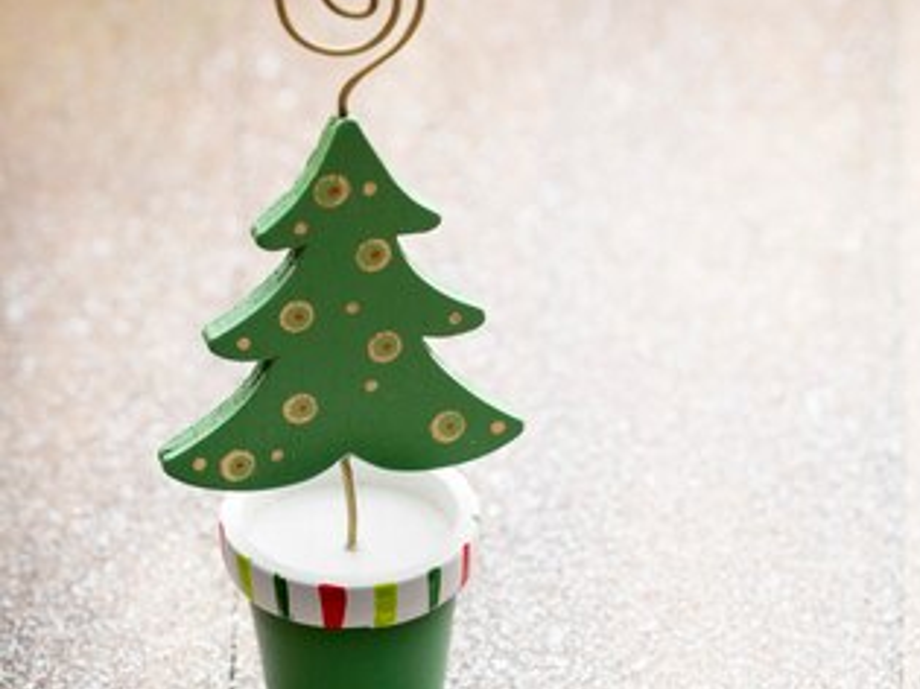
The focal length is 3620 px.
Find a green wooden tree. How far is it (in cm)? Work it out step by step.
Position in the image: (340, 343)
Endpoints: (349, 538), (369, 141)
Size in pixels = sqrt((369 - 349)^2 + (538 - 141)^2) = 398 px
Actual size: about 5.7 cm
Depth = focal length * actual size / size in pixels = 3620 * 5.7 / 398 = 51.8 cm
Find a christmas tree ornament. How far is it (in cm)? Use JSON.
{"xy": [343, 410], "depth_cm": 52.9}
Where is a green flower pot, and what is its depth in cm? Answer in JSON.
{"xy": [354, 605], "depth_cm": 53.0}
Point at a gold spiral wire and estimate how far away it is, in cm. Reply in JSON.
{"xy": [363, 7], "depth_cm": 68.3}
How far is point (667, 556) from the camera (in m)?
0.603
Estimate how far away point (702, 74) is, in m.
0.701
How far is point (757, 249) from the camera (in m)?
0.664
